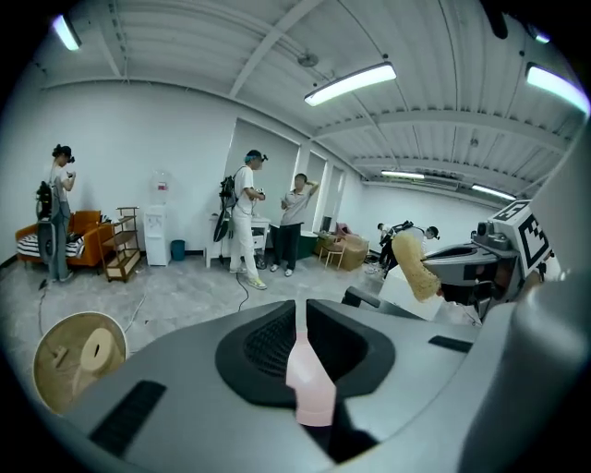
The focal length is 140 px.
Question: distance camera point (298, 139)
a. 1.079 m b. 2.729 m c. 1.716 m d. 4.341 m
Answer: b.

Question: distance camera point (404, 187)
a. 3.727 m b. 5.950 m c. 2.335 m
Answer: a.

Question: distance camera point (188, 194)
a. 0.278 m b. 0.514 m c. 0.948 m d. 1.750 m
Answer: d.

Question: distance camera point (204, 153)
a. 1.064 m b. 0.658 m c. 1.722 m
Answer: c.

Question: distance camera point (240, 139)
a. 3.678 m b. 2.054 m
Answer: b.

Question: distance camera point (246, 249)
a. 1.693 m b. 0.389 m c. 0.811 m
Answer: a.

